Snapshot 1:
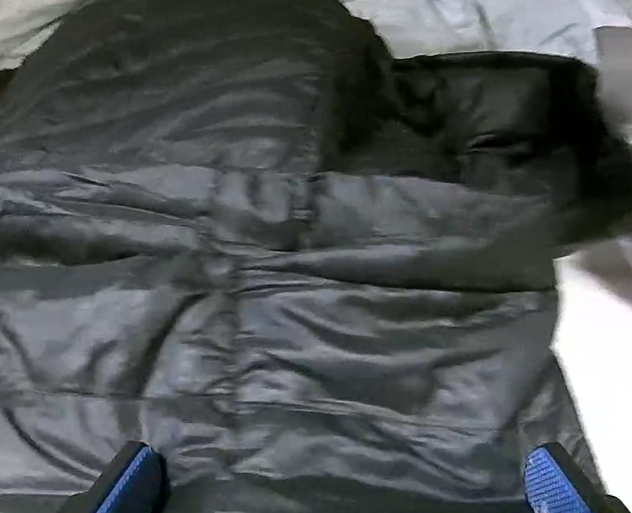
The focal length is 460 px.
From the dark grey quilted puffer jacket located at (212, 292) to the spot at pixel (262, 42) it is 16.1 cm.
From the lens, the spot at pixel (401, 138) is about 24.0 cm away.
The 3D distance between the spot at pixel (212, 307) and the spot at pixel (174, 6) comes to 27.3 cm.
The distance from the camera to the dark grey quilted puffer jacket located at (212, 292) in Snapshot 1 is 14.5 cm.
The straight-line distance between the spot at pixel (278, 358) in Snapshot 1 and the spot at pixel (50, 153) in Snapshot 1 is 20.2 cm.
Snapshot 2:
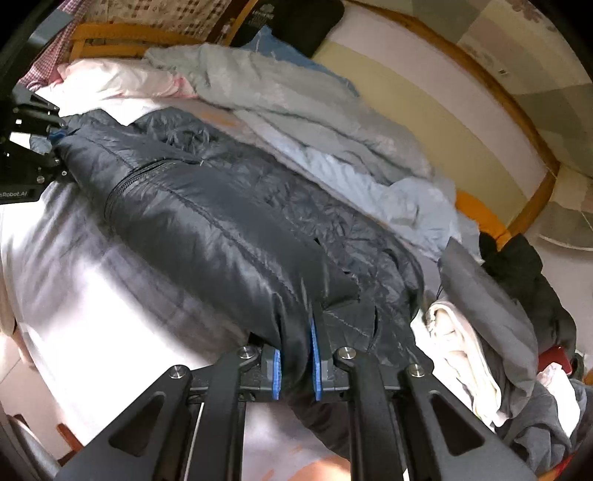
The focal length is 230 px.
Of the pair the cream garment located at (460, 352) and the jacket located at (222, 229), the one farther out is the cream garment.
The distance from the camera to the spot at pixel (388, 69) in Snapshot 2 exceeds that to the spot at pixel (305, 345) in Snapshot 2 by 72.1 cm.
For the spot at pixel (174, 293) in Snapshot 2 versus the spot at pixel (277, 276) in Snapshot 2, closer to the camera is the spot at pixel (277, 276) in Snapshot 2.
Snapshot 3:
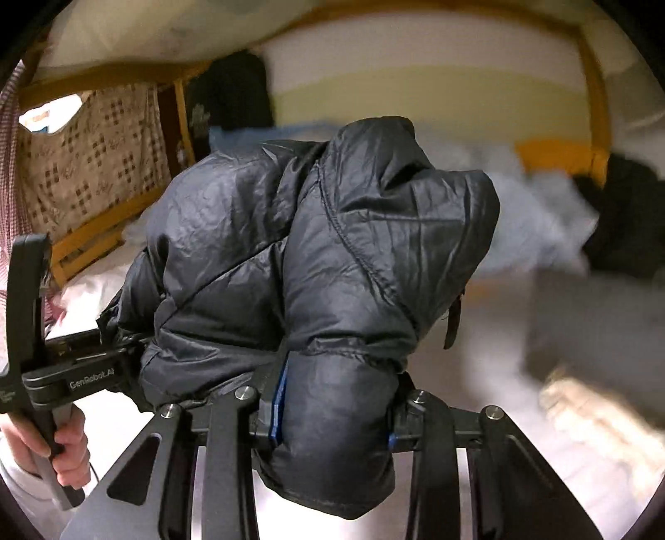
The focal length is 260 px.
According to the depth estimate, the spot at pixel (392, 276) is 9.2 cm from the camera.
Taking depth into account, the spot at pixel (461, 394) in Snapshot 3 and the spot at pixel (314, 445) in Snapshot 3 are 25.9 cm apart.
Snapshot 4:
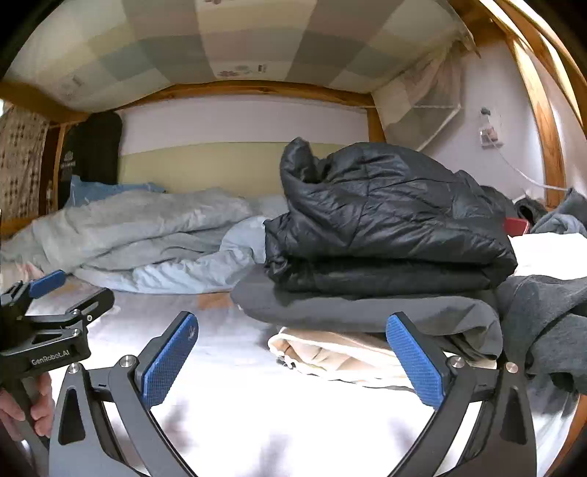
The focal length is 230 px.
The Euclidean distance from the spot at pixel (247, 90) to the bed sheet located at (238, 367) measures 127.7 cm.
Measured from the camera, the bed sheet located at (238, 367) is 28.3 cm away.
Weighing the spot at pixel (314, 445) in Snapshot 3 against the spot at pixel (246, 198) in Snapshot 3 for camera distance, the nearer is the spot at pixel (314, 445) in Snapshot 3.
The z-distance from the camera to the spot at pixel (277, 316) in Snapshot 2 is 9.5 cm.
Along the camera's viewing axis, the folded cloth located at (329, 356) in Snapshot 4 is 26.8 cm out.
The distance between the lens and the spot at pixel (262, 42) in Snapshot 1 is 23.8 cm.
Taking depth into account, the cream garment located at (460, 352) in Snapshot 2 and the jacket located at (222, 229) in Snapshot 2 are 42.0 cm apart.
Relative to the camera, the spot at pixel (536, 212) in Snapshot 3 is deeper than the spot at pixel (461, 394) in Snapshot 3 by 15.4 cm.
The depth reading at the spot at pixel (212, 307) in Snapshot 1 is 14.1 cm.
